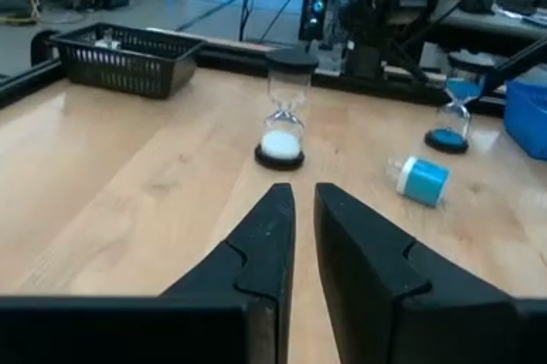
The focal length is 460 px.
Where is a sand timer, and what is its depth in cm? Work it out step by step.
Position in the image: (469, 65)
Opposite edges: (445, 152), (473, 54)
Apparent size = √((473 - 445)² + (152 - 54)²) = 102 px
True size ≈ 10.5 cm
Depth = focal length × true size / apparent size = 460 × 10.5 / 102 = 47.4 cm
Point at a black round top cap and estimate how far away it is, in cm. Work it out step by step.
Position in the image: (289, 61)
Opposite edges: (267, 61), (318, 61)
Apparent size = 318 - 267 = 51 px
True size ≈ 4.4 cm
Depth = focal length × true size / apparent size = 460 × 4.4 / 51 = 39.7 cm
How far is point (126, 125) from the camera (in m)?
0.46
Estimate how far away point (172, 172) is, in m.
0.39
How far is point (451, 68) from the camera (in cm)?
47.8
